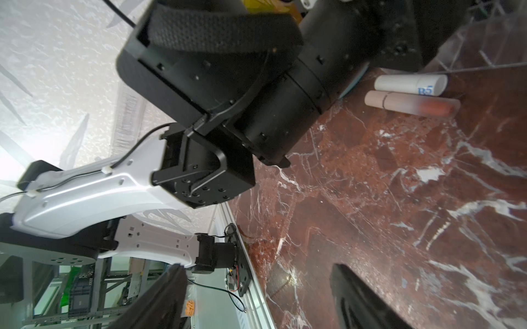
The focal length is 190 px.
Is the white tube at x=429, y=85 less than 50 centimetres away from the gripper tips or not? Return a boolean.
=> True
